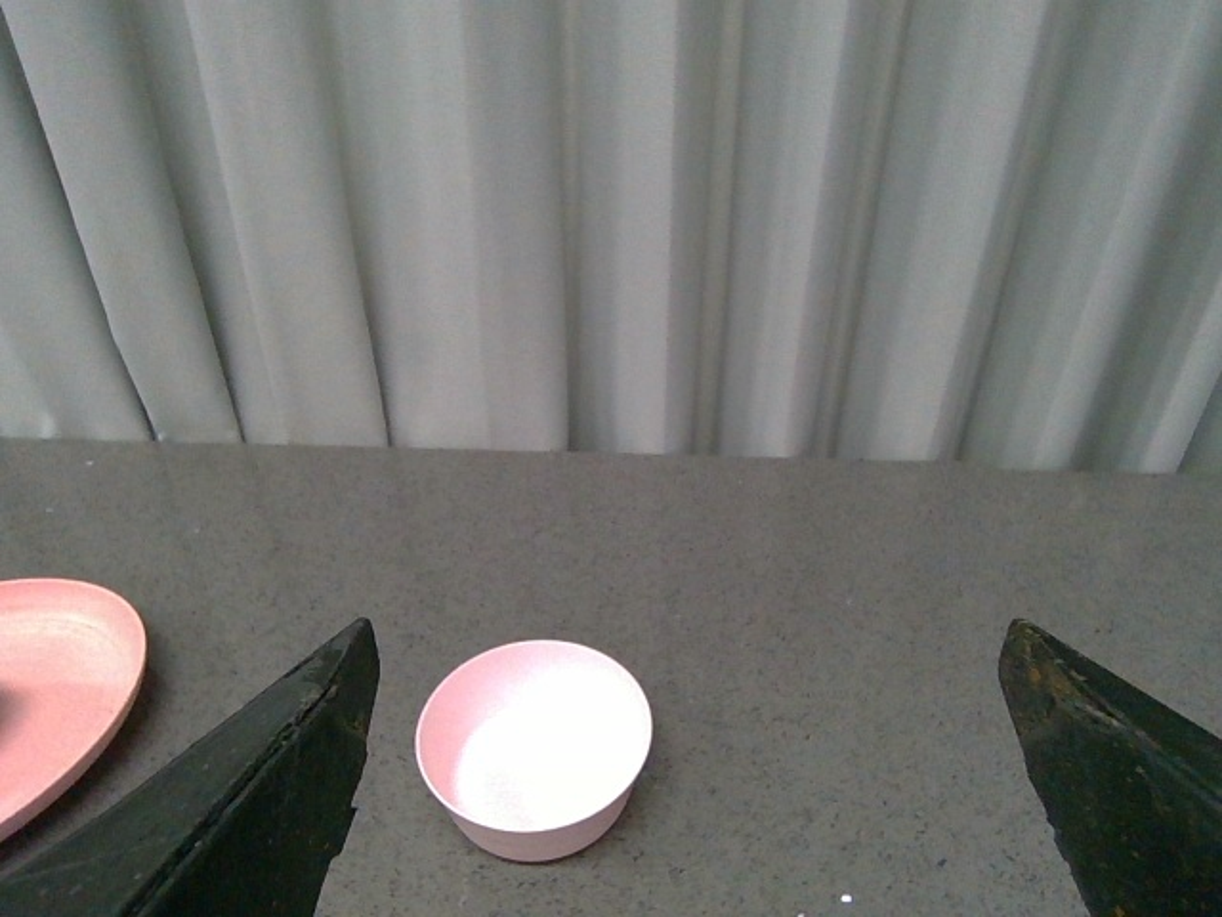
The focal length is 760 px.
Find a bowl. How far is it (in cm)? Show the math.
Position in the image: (537, 730)
Opposite edges: (457, 823), (616, 664)
Size in pixels = sqrt((616 - 457)**2 + (823 - 664)**2) = 225 px
Actual size ~ 12.0 cm
Depth = focal length * actual size / size in pixels = 760 * 12.0 / 225 = 40.5 cm
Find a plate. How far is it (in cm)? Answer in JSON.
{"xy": [69, 635], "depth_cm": 49.5}
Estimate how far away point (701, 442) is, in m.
0.77
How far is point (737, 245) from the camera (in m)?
0.67
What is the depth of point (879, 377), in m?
0.72
